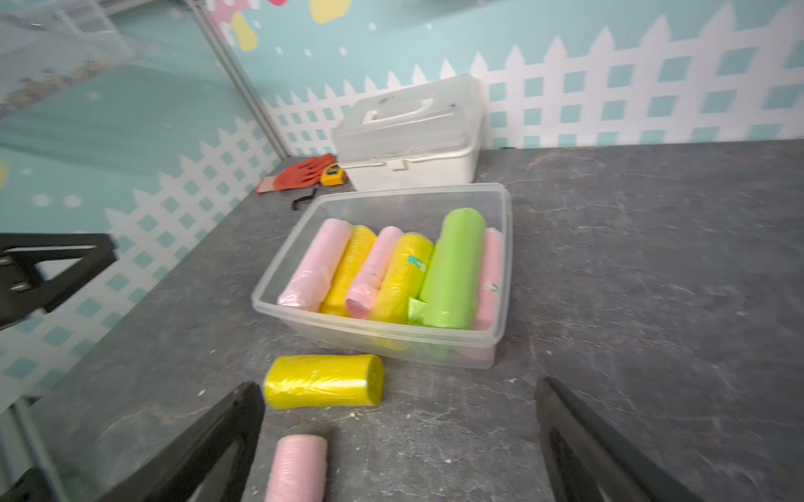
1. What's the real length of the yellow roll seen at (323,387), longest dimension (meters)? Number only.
0.137
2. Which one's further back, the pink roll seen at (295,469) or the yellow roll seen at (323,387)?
yellow roll
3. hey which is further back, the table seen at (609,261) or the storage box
table
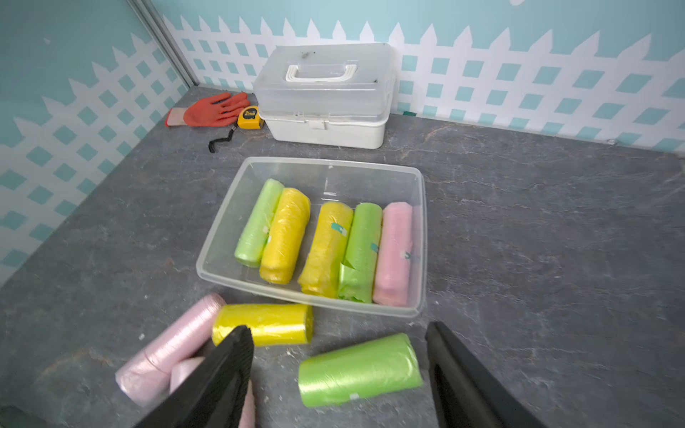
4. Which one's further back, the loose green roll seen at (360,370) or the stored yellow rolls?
stored yellow rolls
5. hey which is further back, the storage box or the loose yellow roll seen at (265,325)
storage box
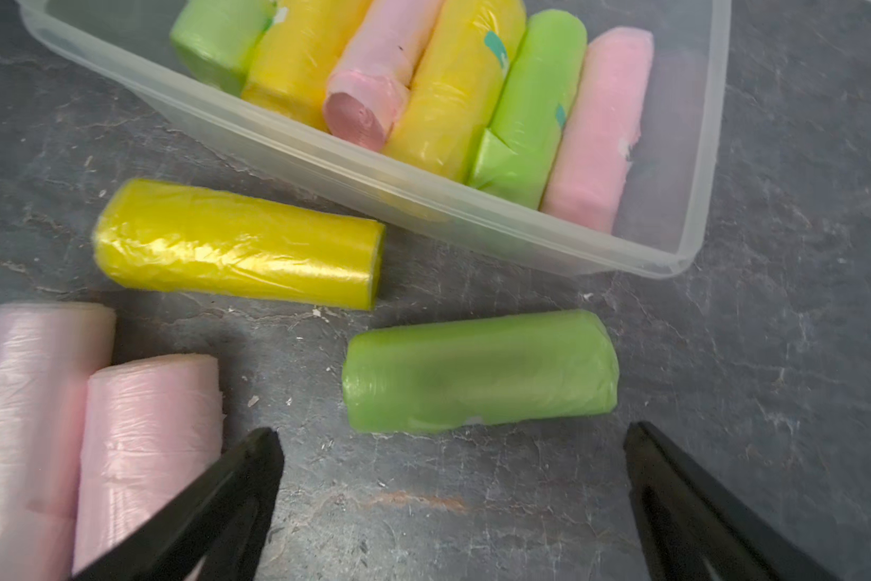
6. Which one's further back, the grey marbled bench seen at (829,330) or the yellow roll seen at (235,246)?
grey marbled bench
